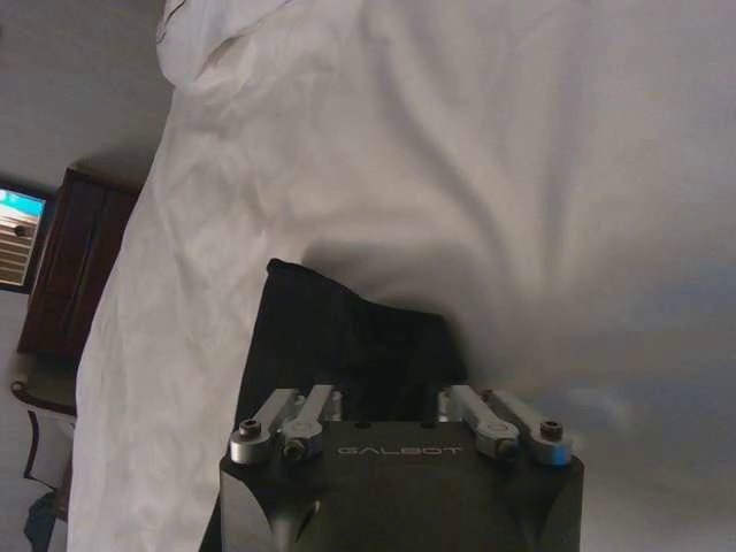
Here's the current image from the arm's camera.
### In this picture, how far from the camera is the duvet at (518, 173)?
approx. 198 millimeters

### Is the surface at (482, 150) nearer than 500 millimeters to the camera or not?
yes

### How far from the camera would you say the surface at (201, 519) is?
approx. 388 millimeters

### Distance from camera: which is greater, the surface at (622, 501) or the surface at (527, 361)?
the surface at (527, 361)

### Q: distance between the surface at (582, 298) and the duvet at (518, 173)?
approx. 63 millimeters

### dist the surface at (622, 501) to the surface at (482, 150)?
approx. 155 millimeters

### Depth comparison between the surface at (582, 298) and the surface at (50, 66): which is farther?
the surface at (50, 66)

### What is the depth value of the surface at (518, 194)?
approx. 196 millimeters

